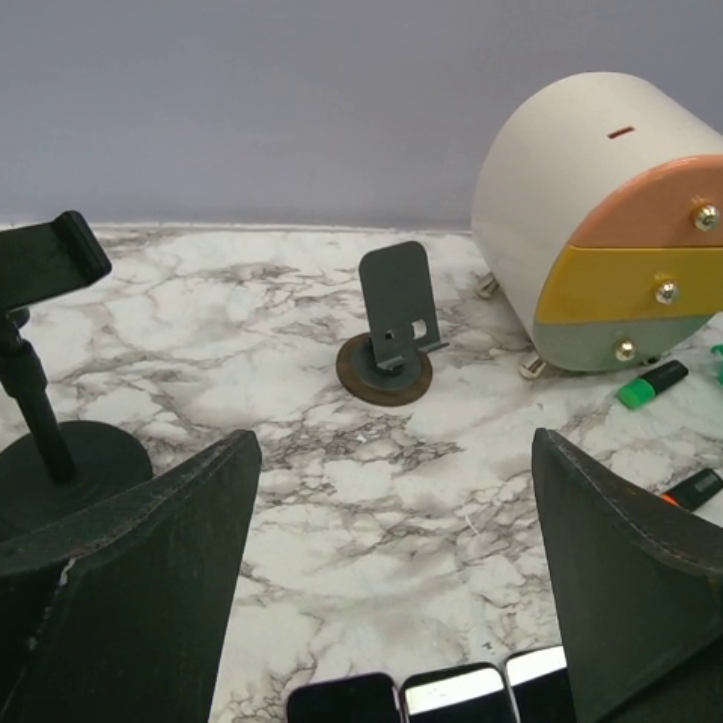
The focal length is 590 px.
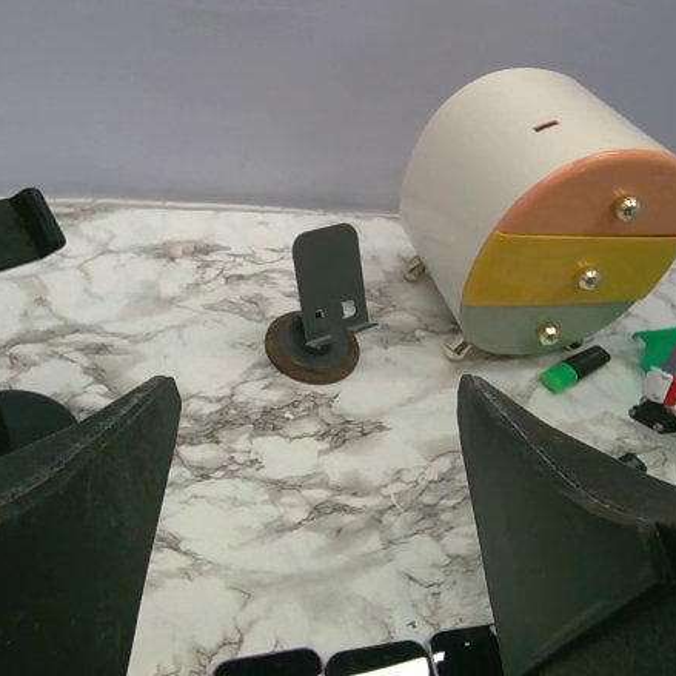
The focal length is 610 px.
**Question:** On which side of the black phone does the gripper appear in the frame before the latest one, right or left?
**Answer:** Left.

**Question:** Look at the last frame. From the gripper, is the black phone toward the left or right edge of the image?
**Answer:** Right.

